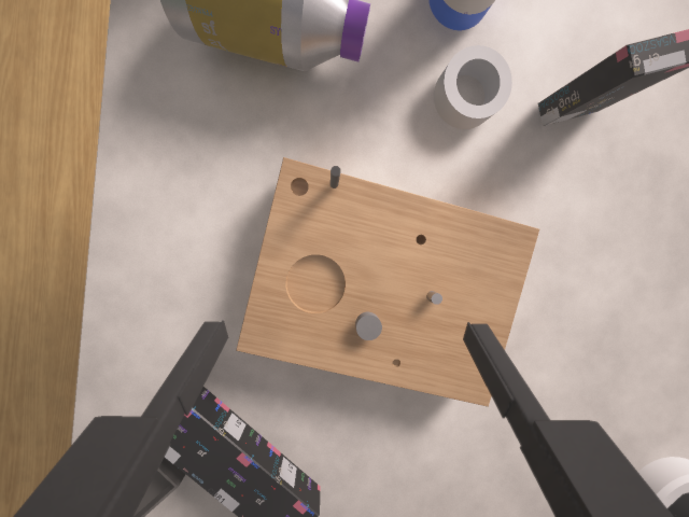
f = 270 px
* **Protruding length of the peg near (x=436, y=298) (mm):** 9 mm
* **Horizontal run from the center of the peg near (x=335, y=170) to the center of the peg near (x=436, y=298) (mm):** 99 mm
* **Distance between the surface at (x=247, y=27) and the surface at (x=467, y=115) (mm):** 152 mm
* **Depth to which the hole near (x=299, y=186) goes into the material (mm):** 5 mm
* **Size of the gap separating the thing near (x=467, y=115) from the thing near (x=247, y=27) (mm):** 60 mm
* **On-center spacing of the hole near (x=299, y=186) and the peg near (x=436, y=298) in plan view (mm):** 114 mm
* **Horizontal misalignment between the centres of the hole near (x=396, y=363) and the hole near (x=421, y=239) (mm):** 86 mm
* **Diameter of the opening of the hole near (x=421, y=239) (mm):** 7 mm
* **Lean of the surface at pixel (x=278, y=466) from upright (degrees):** 0°
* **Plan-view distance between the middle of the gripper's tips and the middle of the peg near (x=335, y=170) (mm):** 76 mm
